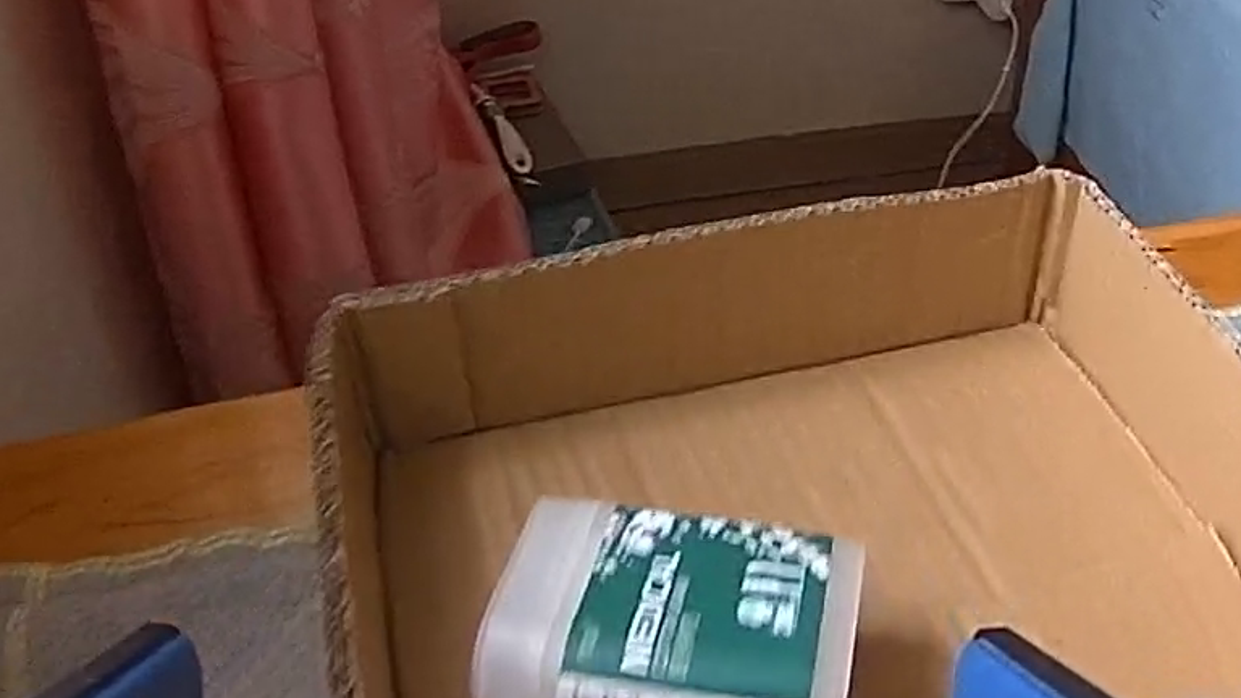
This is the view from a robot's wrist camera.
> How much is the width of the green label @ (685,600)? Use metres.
Just about 0.053 metres.
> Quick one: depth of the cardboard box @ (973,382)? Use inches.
It's roughly 15.2 inches from the lens.
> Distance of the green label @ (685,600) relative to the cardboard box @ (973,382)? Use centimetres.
It comes to 17.1 centimetres.
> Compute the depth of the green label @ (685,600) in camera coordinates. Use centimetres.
I'd estimate 26.1 centimetres.
